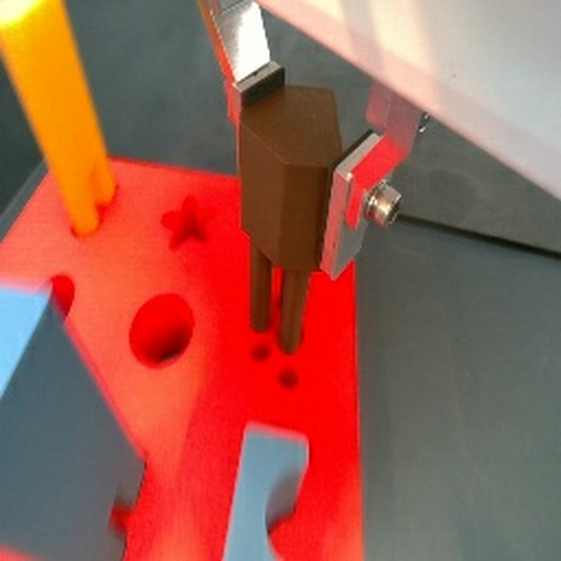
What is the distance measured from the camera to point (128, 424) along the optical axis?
0.171 meters

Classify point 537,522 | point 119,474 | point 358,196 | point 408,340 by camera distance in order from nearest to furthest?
point 358,196, point 119,474, point 537,522, point 408,340

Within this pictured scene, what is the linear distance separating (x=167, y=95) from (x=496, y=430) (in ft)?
1.121

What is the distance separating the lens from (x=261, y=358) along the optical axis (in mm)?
196

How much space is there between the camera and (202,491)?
158 millimetres

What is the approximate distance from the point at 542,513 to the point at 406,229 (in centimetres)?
18.8

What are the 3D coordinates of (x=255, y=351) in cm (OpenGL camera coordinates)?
(-1.1, -3.0, -19.7)

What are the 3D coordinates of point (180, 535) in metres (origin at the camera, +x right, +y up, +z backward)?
(-0.041, -0.083, -0.149)

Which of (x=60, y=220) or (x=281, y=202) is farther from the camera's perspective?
(x=60, y=220)

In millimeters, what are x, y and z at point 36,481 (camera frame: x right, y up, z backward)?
(-61, -38, -87)

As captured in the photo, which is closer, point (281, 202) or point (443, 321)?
point (281, 202)

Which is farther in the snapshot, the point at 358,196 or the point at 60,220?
the point at 60,220

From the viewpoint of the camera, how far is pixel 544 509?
211 millimetres

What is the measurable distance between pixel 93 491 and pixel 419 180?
1.000 feet

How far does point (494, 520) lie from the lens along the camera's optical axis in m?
0.206

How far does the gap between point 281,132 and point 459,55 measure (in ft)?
0.207

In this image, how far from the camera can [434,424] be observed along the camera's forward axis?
233 millimetres

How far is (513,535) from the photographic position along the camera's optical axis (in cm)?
20.3

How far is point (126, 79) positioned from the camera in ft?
1.071

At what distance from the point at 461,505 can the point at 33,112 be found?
0.296 meters

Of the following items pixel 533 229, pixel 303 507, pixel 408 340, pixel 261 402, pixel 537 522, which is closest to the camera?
pixel 303 507

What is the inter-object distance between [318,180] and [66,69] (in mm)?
162

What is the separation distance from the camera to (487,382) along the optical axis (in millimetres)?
250
